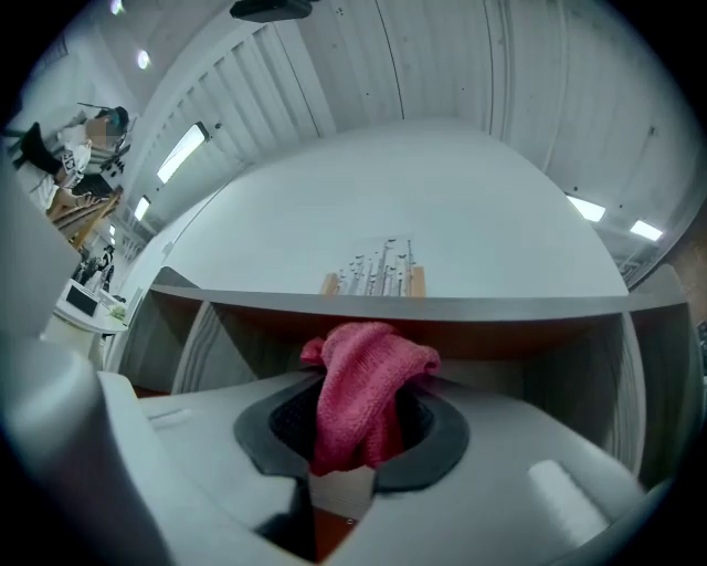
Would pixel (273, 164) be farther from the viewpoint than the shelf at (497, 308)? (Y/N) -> Y
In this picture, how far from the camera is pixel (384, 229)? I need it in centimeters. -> 30.2 centimeters
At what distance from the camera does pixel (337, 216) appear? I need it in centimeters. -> 36.6 centimeters
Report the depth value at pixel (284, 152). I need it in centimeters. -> 119.3 centimeters
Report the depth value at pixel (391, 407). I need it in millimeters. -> 74 millimeters
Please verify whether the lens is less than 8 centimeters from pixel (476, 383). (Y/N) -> N
